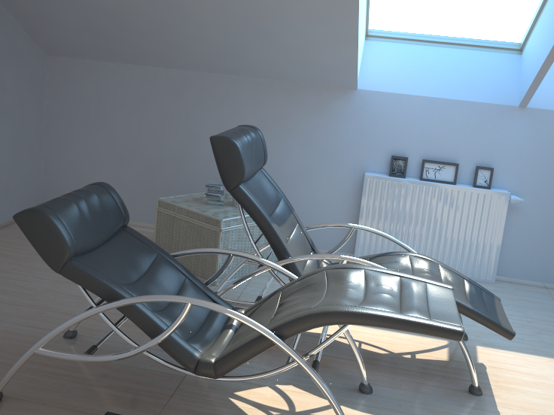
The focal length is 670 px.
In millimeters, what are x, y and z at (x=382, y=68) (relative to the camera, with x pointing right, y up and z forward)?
(907, 1207, 5739)

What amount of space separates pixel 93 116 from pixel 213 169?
124cm

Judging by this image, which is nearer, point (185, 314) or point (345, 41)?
point (185, 314)

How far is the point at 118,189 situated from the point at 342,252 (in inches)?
85.4

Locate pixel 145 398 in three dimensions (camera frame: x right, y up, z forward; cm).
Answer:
(-65, -95, 333)

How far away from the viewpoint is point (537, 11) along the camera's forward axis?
5099 mm

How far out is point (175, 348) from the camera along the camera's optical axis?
2.99 m

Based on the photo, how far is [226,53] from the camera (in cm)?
546

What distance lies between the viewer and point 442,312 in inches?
118

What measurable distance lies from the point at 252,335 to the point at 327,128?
316cm

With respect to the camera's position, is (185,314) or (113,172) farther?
(113,172)

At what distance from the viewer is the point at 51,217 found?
2967mm

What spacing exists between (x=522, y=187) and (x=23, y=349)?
161 inches

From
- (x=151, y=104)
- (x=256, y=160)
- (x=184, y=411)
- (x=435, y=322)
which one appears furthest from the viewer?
(x=151, y=104)

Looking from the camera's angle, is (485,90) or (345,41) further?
(485,90)

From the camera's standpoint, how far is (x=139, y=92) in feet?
19.8

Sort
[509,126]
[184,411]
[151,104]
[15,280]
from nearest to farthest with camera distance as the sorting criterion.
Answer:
1. [184,411]
2. [15,280]
3. [509,126]
4. [151,104]

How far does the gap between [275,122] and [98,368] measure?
2.97 metres

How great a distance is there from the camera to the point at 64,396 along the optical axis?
327 centimetres

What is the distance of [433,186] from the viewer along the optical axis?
5635 mm

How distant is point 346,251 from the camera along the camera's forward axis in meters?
6.01

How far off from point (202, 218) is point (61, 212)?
6.51 feet

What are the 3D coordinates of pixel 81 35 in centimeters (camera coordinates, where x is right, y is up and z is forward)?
(-166, 147, 560)
